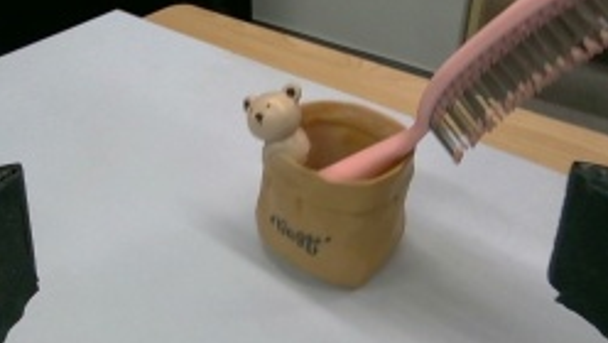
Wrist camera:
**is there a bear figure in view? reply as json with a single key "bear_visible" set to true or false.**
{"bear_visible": true}

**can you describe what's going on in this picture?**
a tan, sack-shaped holder with a little white bear on its rim sits on a white surface, and a pink brush is leaning in it. there's a wooden edge behind it, and dark gripper fingers show at the left and right sides.

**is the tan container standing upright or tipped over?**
it's standing upright.

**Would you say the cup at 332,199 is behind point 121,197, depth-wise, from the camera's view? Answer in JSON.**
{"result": false}

